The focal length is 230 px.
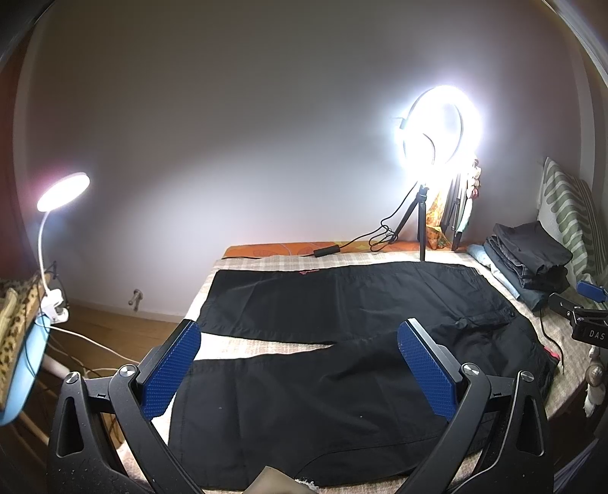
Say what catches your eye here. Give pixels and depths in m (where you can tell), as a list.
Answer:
- checked bed cover (265, 262): 0.581 m
- clip lamp (63, 189)

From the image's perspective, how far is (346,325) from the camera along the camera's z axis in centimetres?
37.3

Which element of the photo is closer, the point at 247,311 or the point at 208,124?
the point at 247,311

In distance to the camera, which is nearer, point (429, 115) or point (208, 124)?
point (429, 115)

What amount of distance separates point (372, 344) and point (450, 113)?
566mm

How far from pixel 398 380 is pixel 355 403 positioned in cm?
7.1

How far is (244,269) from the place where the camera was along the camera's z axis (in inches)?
21.79

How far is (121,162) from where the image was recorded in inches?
22.06

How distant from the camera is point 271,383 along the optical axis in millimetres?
278

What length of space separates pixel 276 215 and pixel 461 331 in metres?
0.527

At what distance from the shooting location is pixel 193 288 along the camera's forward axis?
2.498 ft

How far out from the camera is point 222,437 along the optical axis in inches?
7.75

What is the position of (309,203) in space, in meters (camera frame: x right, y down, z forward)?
(0.027, -0.132, 0.617)

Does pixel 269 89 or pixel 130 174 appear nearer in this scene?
pixel 269 89

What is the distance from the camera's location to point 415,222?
62.4cm

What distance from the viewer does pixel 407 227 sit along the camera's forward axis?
642 mm

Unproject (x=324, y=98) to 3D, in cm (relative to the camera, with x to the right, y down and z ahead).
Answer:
(6.1, -38.3, 48.5)

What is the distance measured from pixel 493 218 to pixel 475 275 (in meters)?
0.352
